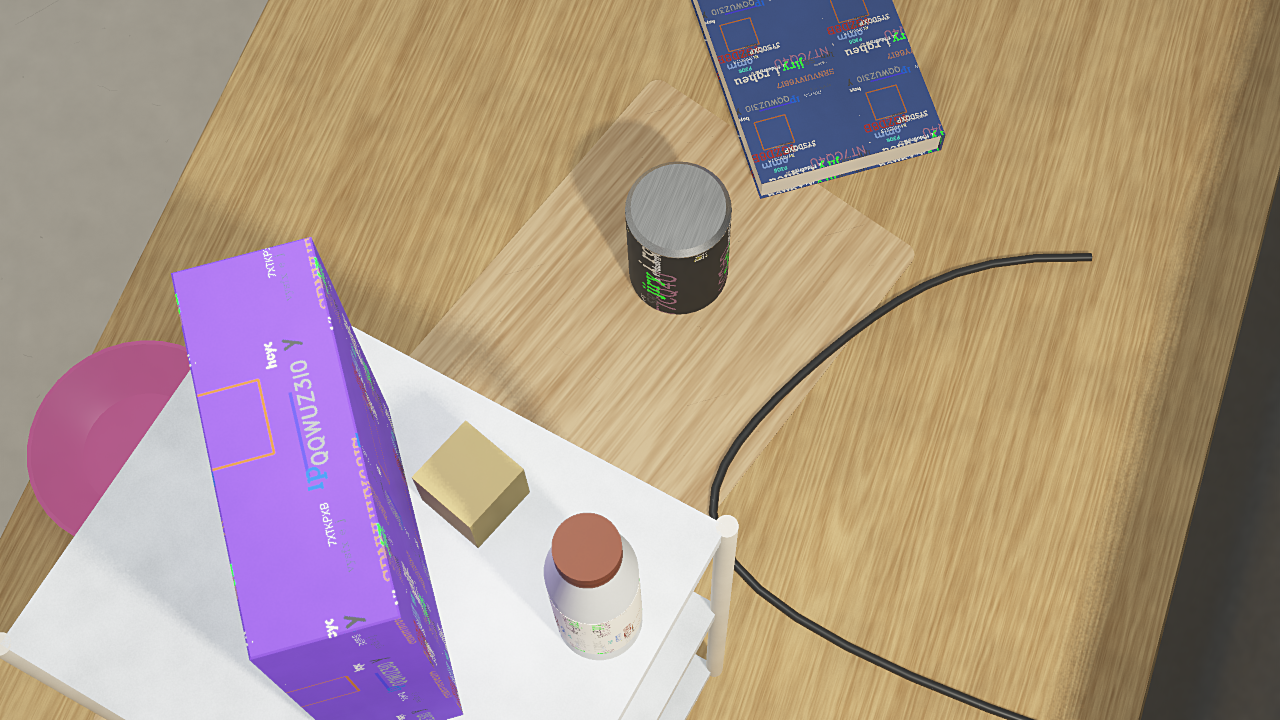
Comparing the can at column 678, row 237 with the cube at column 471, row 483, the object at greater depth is the can.
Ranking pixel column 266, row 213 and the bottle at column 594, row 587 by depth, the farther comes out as pixel column 266, row 213.
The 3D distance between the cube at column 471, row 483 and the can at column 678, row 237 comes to 0.4 m.
